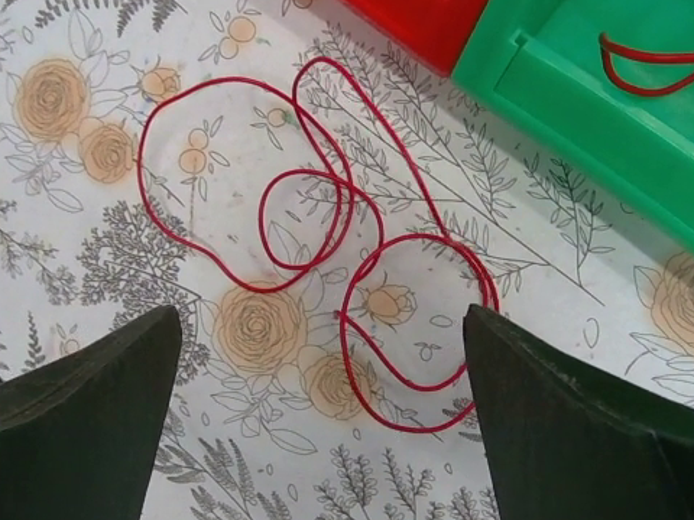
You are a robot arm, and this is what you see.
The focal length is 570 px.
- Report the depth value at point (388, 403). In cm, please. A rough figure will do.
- The depth is 23 centimetres.
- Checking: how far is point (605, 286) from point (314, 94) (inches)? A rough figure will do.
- I'd say 5 inches.
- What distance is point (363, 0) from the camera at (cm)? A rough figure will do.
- Roughly 20 centimetres from the viewpoint.
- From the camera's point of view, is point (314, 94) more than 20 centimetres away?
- Yep.
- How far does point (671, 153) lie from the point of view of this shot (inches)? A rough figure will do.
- It's 7 inches away.
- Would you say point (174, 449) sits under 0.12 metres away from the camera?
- Nope.
